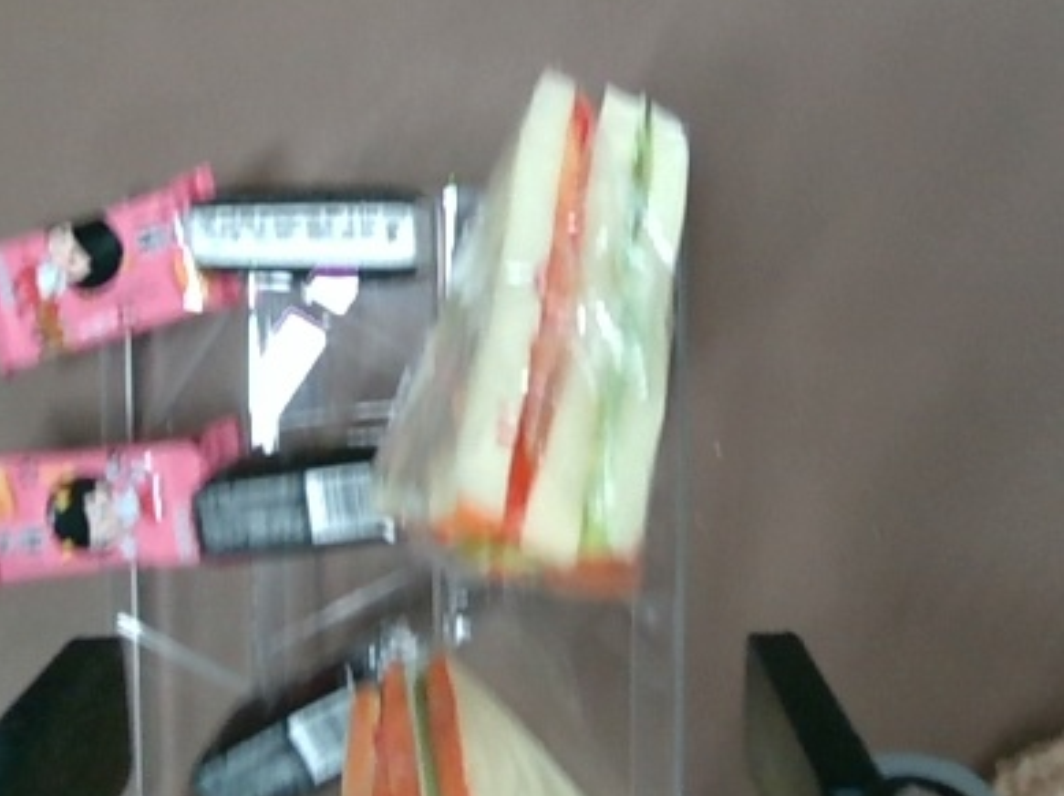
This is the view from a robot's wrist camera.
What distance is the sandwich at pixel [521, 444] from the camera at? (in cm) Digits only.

23.1

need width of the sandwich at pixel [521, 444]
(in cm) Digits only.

6.1

